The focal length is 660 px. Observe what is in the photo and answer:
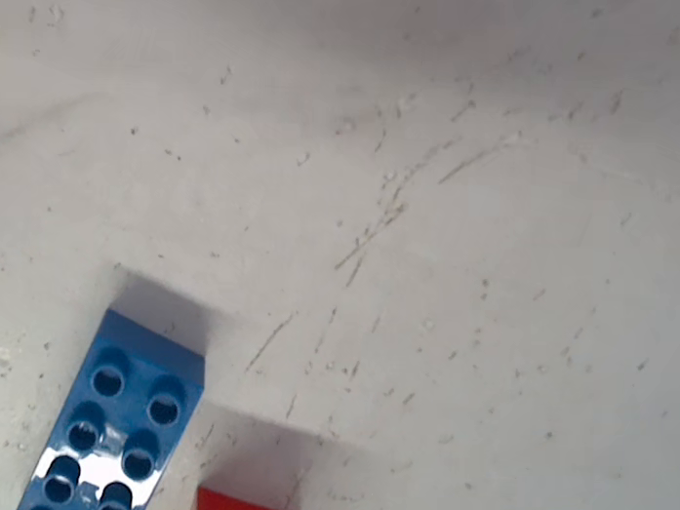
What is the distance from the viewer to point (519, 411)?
0.211 metres

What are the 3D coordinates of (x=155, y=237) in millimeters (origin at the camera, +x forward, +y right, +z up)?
(179, -52, 5)

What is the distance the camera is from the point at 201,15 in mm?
167

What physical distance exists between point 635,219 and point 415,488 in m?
0.093

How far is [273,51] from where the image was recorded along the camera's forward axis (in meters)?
0.173

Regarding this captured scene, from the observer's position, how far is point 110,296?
0.593 ft

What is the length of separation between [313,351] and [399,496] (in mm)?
50

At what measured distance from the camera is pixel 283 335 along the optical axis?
19.3cm

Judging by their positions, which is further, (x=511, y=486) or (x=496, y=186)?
(x=511, y=486)

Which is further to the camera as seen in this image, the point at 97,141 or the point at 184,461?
the point at 184,461

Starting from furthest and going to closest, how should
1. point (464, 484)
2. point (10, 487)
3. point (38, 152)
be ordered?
point (464, 484), point (10, 487), point (38, 152)

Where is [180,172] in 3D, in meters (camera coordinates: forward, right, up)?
(0.176, -0.045, 0.021)

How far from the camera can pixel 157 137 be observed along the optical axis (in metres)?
0.172

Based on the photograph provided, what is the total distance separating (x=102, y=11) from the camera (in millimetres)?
161

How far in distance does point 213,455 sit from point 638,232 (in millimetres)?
132

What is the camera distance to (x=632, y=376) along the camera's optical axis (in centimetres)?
21.5

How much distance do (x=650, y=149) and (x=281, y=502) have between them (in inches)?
5.41

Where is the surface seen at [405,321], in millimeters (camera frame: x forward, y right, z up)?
(198, 16, -17)

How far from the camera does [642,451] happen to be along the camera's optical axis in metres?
0.221

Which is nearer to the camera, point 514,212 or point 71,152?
point 71,152

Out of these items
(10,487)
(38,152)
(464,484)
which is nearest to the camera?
(38,152)

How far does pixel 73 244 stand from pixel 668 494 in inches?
7.27

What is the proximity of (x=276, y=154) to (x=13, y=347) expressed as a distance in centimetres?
9.3
